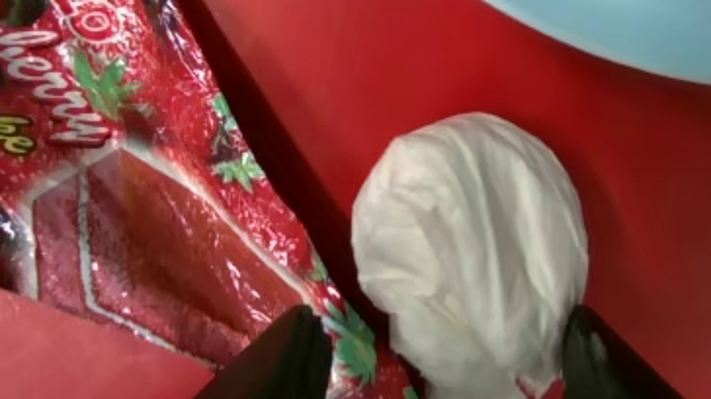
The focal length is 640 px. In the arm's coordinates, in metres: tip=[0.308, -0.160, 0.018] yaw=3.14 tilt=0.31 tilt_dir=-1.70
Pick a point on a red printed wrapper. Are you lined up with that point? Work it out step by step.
Red printed wrapper: at (18, 83)
Going straight down, the gripper lands at: (440, 334)
Gap right in the picture ~ -0.068 m
Gap up in the picture ~ 0.037 m
Picture right, in the arm's axes = (cos(yaw), sin(yaw)) = (cos(3.14), sin(3.14)) = (-1.000, 0.002)
Picture up, in the arm's axes = (-sin(yaw), cos(yaw)) = (-0.002, -1.000)
Move = gap right * picture right + gap up * picture up = -0.068 * (-1.000, 0.002) + 0.037 * (-0.002, -1.000) = (0.068, -0.037) m
New position = tip + move = (0.308, -0.160) + (0.068, -0.037) = (0.376, -0.197) m
Length of the move = sqrt(0.068**2 + (-0.037)**2) = 0.077 m
Lined up (within 0.02 m)? 0.077 >= 0.02, so no
